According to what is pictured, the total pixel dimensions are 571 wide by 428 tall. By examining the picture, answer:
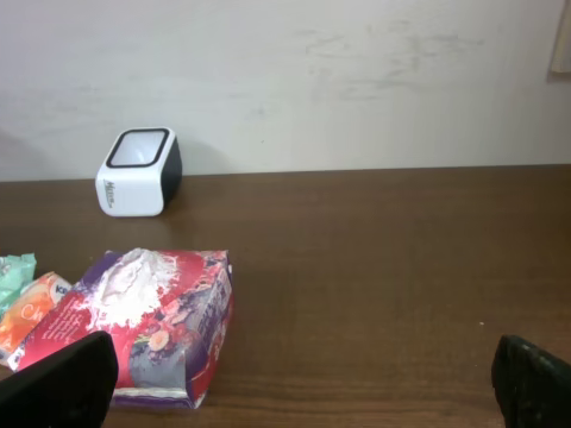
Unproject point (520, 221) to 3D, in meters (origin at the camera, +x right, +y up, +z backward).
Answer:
(0.284, -0.009, -0.451)

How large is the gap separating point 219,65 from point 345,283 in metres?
0.374

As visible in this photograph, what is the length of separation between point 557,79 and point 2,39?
80.2 centimetres

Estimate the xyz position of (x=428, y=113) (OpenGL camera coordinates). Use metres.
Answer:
(0.216, 0.151, -0.570)

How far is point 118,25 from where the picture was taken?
55.0cm

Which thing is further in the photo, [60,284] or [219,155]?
[219,155]

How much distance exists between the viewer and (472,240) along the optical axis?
424 millimetres

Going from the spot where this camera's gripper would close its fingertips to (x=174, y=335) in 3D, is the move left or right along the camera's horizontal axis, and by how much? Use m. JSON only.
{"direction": "left", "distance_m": 0.077}

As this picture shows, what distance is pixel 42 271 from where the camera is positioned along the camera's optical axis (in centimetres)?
43.7

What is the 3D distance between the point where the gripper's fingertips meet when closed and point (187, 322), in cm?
19.0

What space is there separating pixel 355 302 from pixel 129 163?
0.358 metres

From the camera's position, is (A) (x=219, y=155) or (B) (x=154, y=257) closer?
(B) (x=154, y=257)

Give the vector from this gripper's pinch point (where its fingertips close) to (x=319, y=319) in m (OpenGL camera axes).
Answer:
(0.026, -0.058, -0.244)

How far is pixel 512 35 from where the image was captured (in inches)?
19.96

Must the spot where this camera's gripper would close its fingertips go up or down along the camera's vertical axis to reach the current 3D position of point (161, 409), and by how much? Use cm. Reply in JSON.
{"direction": "down", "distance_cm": 10.3}

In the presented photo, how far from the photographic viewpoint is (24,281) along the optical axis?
0.372m

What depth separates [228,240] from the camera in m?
0.464

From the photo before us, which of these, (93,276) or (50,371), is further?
(93,276)

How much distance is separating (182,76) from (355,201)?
1.032 feet

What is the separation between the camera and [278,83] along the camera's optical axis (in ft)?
1.868

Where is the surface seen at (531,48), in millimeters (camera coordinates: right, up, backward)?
(339, 229, -512)

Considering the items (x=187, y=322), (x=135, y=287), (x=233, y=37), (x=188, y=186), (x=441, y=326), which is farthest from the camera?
(x=188, y=186)

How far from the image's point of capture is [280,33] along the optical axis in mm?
536

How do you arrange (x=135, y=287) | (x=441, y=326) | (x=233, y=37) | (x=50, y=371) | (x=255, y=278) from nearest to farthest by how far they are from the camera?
(x=50, y=371) → (x=135, y=287) → (x=441, y=326) → (x=255, y=278) → (x=233, y=37)

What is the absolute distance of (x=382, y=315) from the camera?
13.24 inches

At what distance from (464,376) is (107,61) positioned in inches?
23.70

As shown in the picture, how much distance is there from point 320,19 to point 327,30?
0.055 ft
